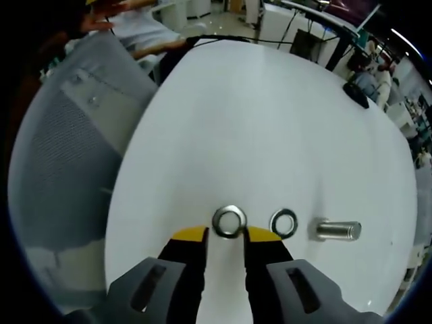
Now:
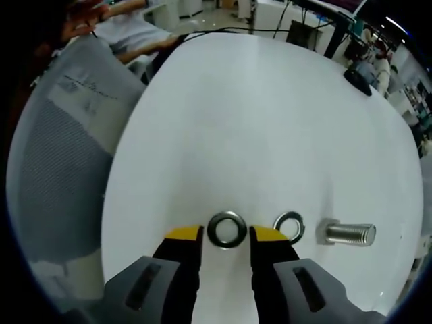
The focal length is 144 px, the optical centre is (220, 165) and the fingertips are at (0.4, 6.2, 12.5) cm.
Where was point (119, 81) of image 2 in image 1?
[133, 80]
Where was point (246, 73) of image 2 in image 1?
[251, 83]
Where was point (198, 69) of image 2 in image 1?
[208, 77]
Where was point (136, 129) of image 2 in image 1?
[147, 130]
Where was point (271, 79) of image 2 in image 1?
[274, 90]
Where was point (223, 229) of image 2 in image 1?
[226, 221]
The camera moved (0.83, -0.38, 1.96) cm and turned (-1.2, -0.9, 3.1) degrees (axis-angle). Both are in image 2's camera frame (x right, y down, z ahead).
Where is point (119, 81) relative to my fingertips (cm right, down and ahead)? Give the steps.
Match in image 1: (133, 80)
Lens distortion: too large to triangulate
Estimated depth ≈ 15.7 cm
Right of the camera ≈ -16.0 cm
Down from the camera ≈ -13.3 cm
Offset = (right, down, depth) - fingertips = (-16.0, -13.3, 15.7) - (0.4, 6.2, 12.5) = (-16.4, -19.5, 3.2) cm
Is that point where the fingertips would close? no
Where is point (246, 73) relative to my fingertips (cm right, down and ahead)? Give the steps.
Match in image 1: (251, 83)
Lens distortion: too large to triangulate
Estimated depth ≈ 18.2 cm
Right of the camera ≈ 3.9 cm
Down from the camera ≈ -13.7 cm
Offset = (right, down, depth) - fingertips = (3.9, -13.7, 18.2) - (0.4, 6.2, 12.5) = (3.5, -19.9, 5.7) cm
Is that point where the fingertips would close? no
